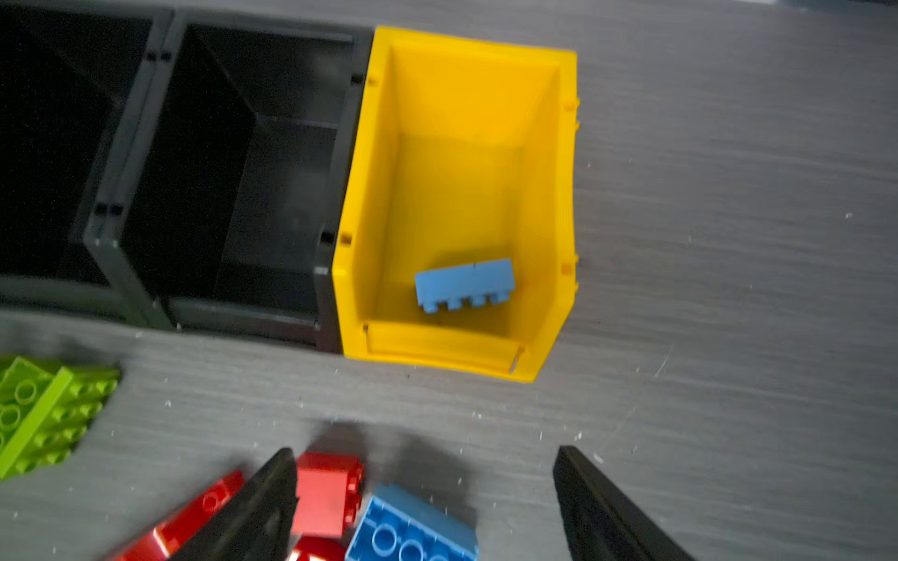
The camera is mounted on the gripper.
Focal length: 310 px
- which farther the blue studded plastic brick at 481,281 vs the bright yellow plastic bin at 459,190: the bright yellow plastic bin
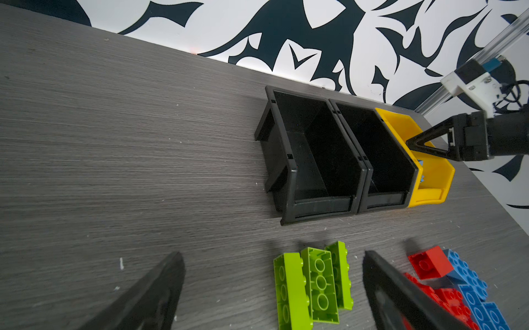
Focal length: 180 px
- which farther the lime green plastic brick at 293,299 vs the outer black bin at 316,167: the outer black bin
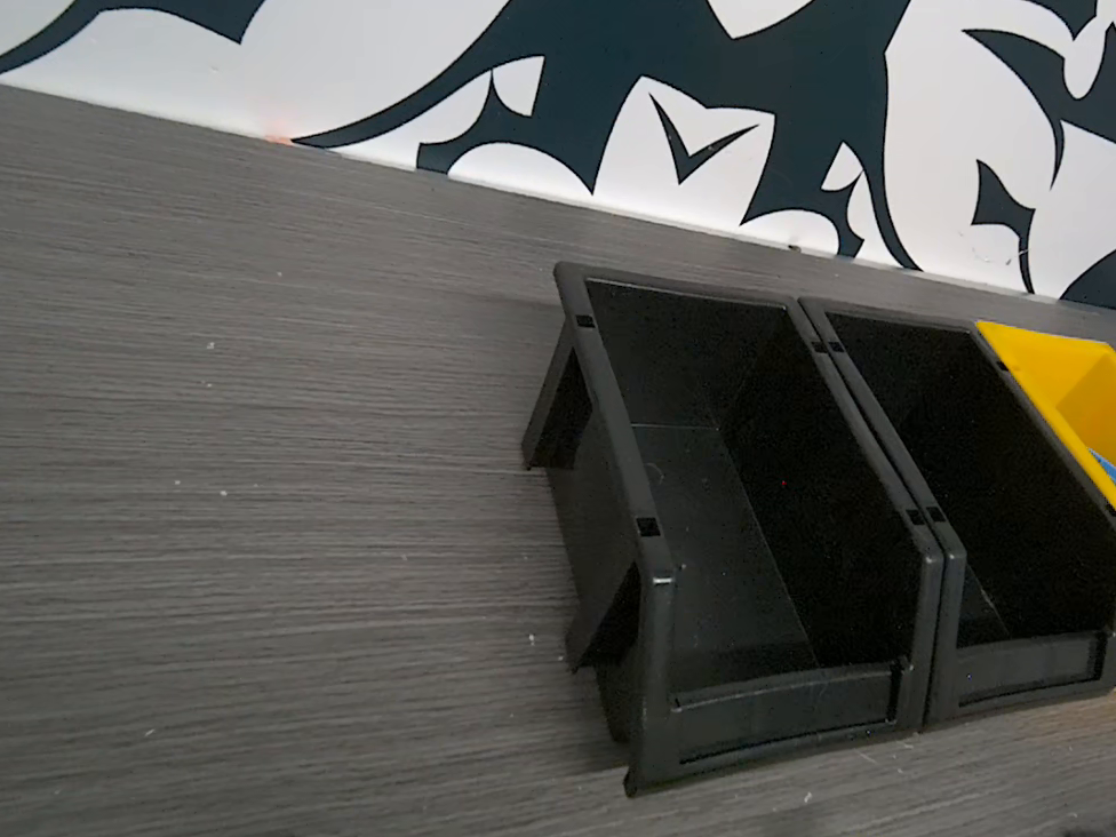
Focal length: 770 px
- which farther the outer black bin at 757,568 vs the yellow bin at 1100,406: the yellow bin
